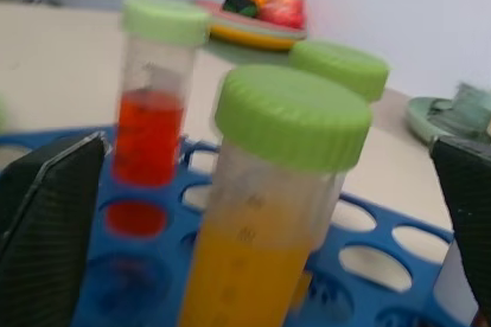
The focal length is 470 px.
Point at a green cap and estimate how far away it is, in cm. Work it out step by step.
Pixel: (295, 120)
Edges: (221, 94), (363, 142)
Apparent span = √((363 − 221)² + (142 − 94)²) = 150 px
Physical span ≈ 3.3 cm
Distance from the camera = focal length × physical span ÷ apparent span = 470 × 3.3 ÷ 150 = 10.3 cm
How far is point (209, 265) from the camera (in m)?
0.116
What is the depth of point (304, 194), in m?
0.104
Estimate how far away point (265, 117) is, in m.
0.099
